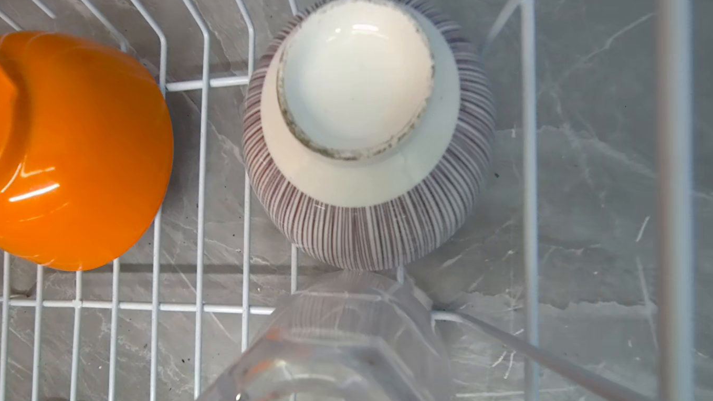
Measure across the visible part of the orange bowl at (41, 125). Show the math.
Physical size: about 9.7 cm
Edges: (5, 250), (74, 37)
Size in pixels = sqrt((74 - 5)^2 + (250 - 37)^2) = 224 px
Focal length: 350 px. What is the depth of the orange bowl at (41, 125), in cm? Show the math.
Depth = focal length * physical size / size in pixels = 350 * 9.7 / 224 = 15.2 cm
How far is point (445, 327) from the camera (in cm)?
18.0
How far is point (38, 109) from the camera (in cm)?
14.2
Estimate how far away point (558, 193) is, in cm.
17.2
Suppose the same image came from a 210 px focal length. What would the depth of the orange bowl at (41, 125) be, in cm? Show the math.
Depth = focal length * physical size / size in pixels = 210 * 9.7 / 224 = 9.1 cm
